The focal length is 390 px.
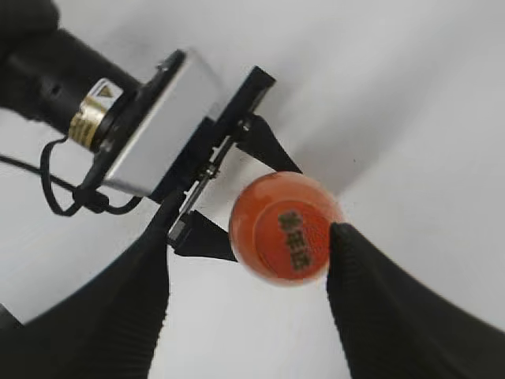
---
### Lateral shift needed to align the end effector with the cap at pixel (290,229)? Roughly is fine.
16 mm right or so.

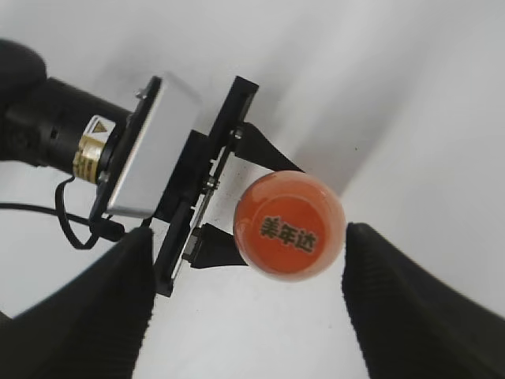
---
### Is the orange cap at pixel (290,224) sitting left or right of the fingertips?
Right, that's it.

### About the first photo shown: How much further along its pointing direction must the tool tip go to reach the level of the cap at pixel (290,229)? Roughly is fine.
24 mm ahead.

